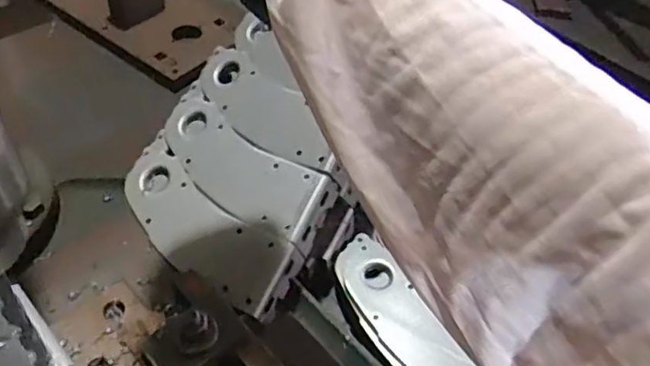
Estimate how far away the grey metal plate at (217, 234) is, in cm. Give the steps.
Opposite edges: (128, 171), (283, 297)
Real size: about 16.6 cm
Size in the image = sqrt((283 - 128)^2 + (297 - 171)^2) = 200 px
Focal length: about 590 px
Depth = focal length * real size / size in the image = 590 * 16.6 / 200 = 49.0 cm
